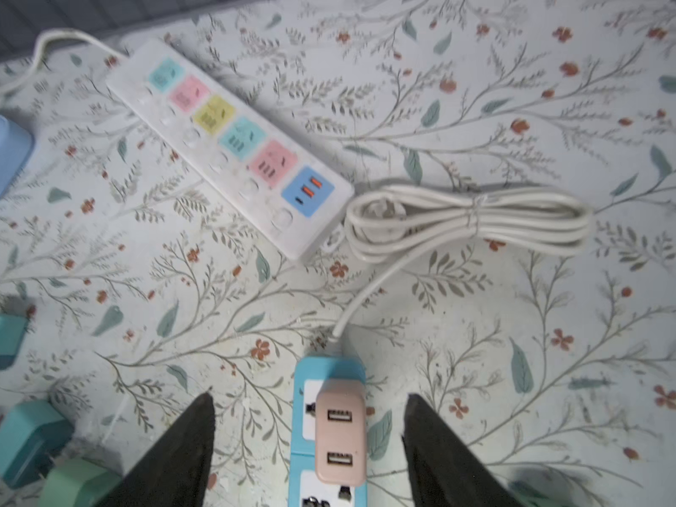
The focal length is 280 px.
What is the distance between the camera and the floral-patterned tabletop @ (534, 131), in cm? 26.9 centimetres
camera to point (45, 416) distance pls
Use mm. 211 millimetres
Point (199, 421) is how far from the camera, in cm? 7.6 centimetres
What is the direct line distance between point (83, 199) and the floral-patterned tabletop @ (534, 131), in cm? 45.4 centimetres
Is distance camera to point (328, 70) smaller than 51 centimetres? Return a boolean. true
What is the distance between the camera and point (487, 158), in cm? 26.5 centimetres
